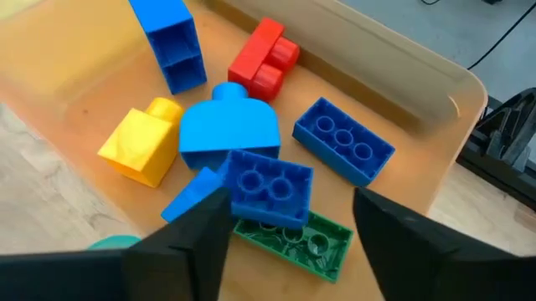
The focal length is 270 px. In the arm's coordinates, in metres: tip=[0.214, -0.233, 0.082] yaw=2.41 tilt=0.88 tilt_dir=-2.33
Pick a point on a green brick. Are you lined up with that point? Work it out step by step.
Green brick: at (292, 238)
Going straight down, the gripper lands at: (288, 220)
Error right in the picture ≈ 0.005 m
Error up in the picture ≈ -0.003 m
Picture right, in the arm's axes = (cos(yaw), sin(yaw)) = (cos(2.41), sin(2.41)) = (-0.744, 0.668)
Picture up, in the arm's axes = (-sin(yaw), cos(yaw)) = (-0.668, -0.744)
Move = error right × picture right + error up × picture up = 0.005 × (-0.744, 0.668) + (-0.003) × (-0.668, -0.744) = (-0.002, 0.006) m
Target = tip + move = (0.214, -0.233) + (-0.002, 0.006) = (0.212, -0.227) m
Distance to move = √((-0.002)² + 0.006²) = 0.006 m
Lined up (within 0.02 m)? 0.006 < 0.02, so yes
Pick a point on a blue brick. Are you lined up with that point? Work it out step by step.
Blue brick: at (270, 188)
Going straight down, the gripper lands at: (288, 220)
Error right in the picture ≈ -0.009 m
Error up in the picture ≈ 0.015 m
Picture right, in the arm's axes = (cos(yaw), sin(yaw)) = (cos(2.41), sin(2.41)) = (-0.744, 0.668)
Picture up, in the arm's axes = (-sin(yaw), cos(yaw)) = (-0.668, -0.744)
Move = error right × picture right + error up × picture up = -0.009 × (-0.744, 0.668) + 0.015 × (-0.668, -0.744) = (-0.003, -0.017) m
Target = tip + move = (0.214, -0.233) + (-0.003, -0.017) = (0.211, -0.250) m
Distance to move = √((-0.003)² + (-0.017)²) = 0.017 m
Lined up (within 0.02 m)? 0.017 < 0.02, so yes
